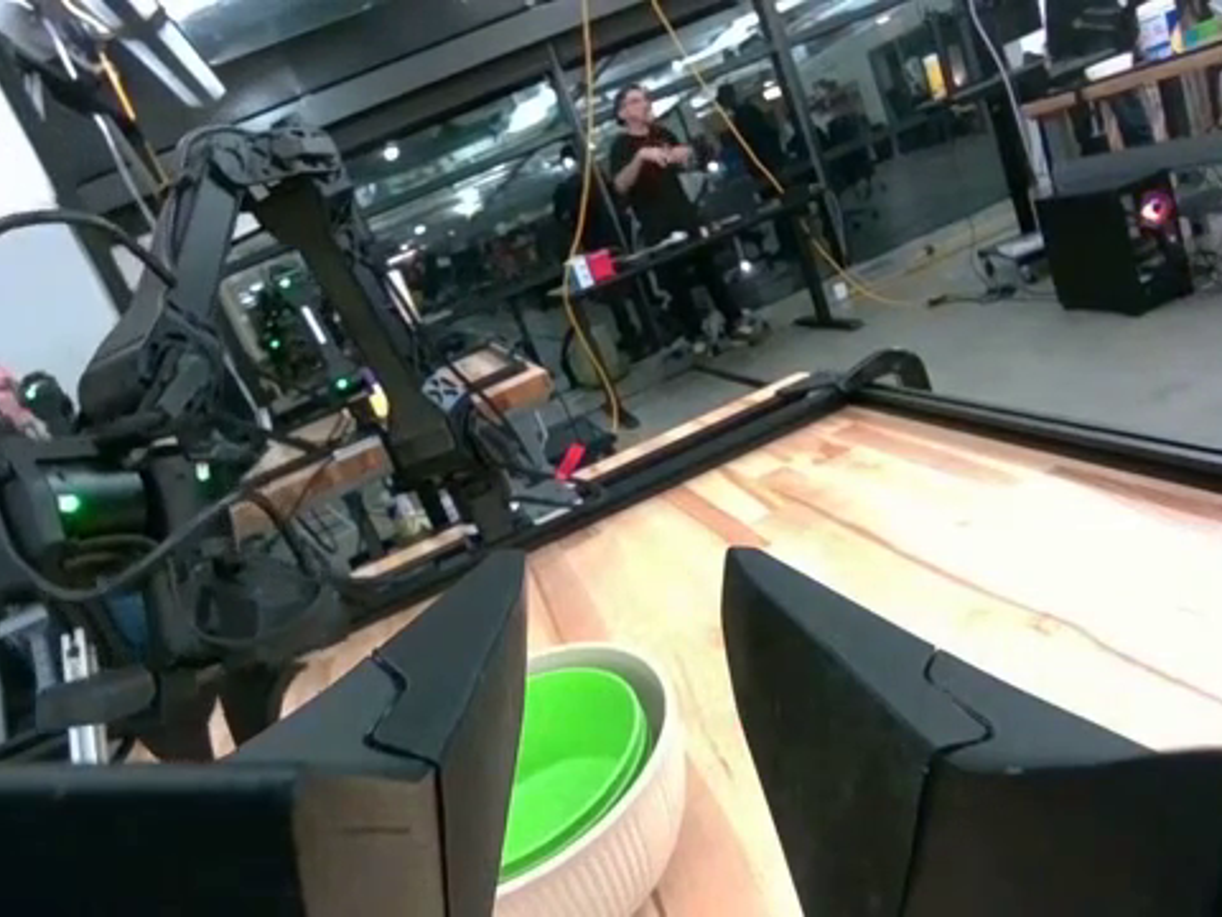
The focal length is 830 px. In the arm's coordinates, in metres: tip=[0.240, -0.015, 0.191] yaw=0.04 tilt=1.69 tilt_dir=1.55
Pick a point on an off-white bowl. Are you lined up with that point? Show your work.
Off-white bowl: at (596, 880)
Where the gripper would land, going straight down: below the picture
Offset right in the picture ≈ -0.066 m
Offset up in the picture ≈ 0.149 m
Picture right, in the arm's axes = (cos(yaw), sin(yaw)) = (cos(0.04), sin(0.04)) = (0.999, 0.040)
Picture up, in the arm's axes = (-sin(yaw), cos(yaw)) = (-0.040, 0.999)
Move = offset right * picture right + offset up * picture up = -0.066 * (0.999, 0.040) + 0.149 * (-0.040, 0.999) = (-0.072, 0.146) m
New position = tip + move = (0.240, -0.015) + (-0.072, 0.146) = (0.168, 0.131) m
Distance to move = sqrt((-0.072)^2 + 0.146^2) = 0.163 m
Lined up (within 0.02 m)? 0.163 >= 0.02, so no
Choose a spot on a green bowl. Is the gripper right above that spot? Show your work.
Green bowl: at (584, 729)
Where the gripper would land, going straight down: below the picture
Offset right in the picture ≈ -0.065 m
Offset up in the picture ≈ 0.233 m
Picture right, in the arm's axes = (cos(yaw), sin(yaw)) = (cos(0.04), sin(0.04)) = (0.999, 0.040)
Picture up, in the arm's axes = (-sin(yaw), cos(yaw)) = (-0.040, 0.999)
Move = offset right * picture right + offset up * picture up = -0.065 * (0.999, 0.040) + 0.233 * (-0.040, 0.999) = (-0.074, 0.230) m
New position = tip + move = (0.240, -0.015) + (-0.074, 0.230) = (0.166, 0.215) m
Distance to move = sqrt((-0.074)^2 + 0.230^2) = 0.242 m
Lined up (within 0.02 m)? 0.242 >= 0.02, so no
